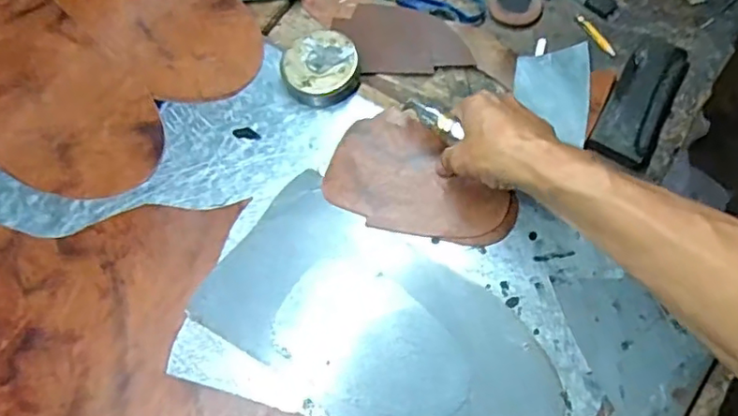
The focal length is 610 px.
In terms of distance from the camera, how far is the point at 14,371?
1.643 feet

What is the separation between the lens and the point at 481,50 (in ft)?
2.06

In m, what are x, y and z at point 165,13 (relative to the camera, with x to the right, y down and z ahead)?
(-0.217, -0.207, 0.647)

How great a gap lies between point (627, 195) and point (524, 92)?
0.808ft

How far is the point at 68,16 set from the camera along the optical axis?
0.63 meters

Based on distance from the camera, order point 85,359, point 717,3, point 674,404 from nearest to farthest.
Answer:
1. point 674,404
2. point 85,359
3. point 717,3

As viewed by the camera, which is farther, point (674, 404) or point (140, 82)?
point (140, 82)

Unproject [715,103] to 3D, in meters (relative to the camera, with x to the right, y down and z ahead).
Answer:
(0.924, -0.279, 1.619)

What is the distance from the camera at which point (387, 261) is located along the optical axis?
20.71 inches

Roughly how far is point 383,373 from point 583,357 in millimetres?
157

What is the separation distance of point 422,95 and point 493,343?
0.27 metres

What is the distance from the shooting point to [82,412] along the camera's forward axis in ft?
1.58

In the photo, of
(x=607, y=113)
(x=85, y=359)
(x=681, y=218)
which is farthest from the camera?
(x=607, y=113)

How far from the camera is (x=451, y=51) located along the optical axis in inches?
24.65

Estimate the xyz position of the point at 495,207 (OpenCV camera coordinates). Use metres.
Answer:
(0.112, 0.000, 0.534)

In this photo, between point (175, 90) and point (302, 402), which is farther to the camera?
point (175, 90)

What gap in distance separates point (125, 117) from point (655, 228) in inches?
19.06

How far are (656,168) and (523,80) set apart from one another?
15.4 centimetres

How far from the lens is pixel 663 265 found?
0.37m

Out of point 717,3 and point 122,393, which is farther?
point 717,3

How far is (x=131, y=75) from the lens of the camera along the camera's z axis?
0.62 metres

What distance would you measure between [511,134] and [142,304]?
33.7 centimetres

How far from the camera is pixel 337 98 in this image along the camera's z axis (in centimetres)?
60.3
